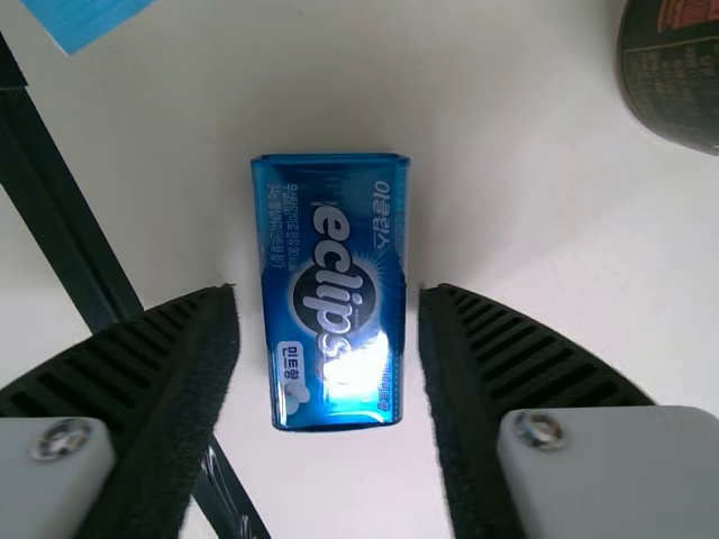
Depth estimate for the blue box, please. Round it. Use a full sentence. In this image, the depth of the blue box is roughly 11 cm.
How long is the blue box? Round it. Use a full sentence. The estimate for the length of the blue box is 8 cm.
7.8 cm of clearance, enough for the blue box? yes
